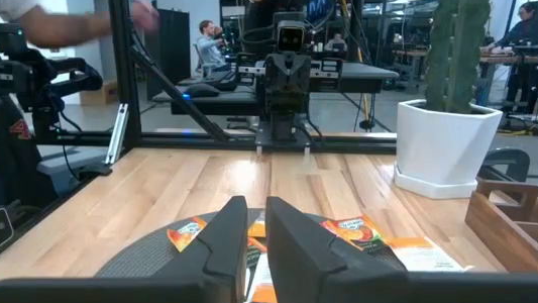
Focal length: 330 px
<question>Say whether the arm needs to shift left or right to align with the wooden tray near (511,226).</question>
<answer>right</answer>
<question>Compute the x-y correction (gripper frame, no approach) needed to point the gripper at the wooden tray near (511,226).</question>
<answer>30.4 centimeters to the right, 14.5 centimeters down</answer>
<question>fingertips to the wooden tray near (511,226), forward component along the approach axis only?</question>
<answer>21.3 centimeters</answer>
